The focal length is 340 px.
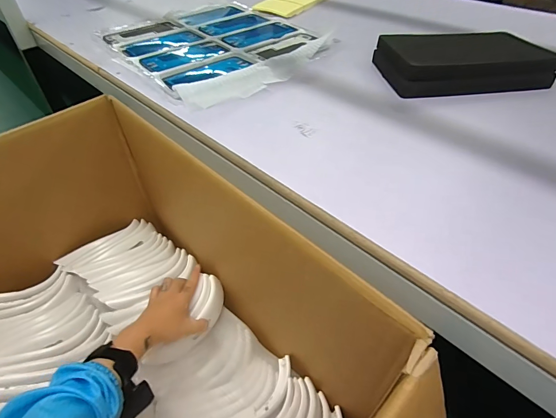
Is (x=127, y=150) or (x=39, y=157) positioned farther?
(x=127, y=150)

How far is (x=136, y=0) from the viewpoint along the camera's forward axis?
118.9 centimetres

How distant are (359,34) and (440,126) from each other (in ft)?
1.01

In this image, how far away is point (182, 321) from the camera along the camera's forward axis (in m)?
0.54

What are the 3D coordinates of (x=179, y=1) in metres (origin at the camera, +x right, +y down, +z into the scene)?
(-0.350, -0.736, 1.171)

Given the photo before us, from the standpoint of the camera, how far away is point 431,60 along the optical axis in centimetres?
53.4

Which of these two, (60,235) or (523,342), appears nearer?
(523,342)

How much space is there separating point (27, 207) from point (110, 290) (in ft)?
0.70

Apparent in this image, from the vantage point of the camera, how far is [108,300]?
594 millimetres

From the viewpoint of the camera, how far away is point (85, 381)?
1.196 feet

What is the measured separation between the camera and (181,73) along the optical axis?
1.914 ft

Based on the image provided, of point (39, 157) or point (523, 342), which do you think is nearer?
point (523, 342)

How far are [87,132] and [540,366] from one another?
68.2 centimetres

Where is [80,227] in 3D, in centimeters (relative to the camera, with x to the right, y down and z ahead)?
(-41.6, 3.8, 69.0)

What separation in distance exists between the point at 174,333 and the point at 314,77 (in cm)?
48.3

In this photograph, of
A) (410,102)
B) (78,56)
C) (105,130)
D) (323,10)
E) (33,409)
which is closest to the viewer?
(33,409)

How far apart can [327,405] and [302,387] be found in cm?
4.4

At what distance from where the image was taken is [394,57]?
564mm

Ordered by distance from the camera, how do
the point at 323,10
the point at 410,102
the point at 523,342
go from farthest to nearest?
the point at 323,10 → the point at 410,102 → the point at 523,342

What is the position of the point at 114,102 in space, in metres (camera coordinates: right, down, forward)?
(-0.295, -0.192, 0.590)

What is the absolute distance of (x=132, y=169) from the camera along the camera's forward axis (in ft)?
2.29

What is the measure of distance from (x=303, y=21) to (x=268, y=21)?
8.3 cm

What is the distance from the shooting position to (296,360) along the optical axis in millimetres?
546
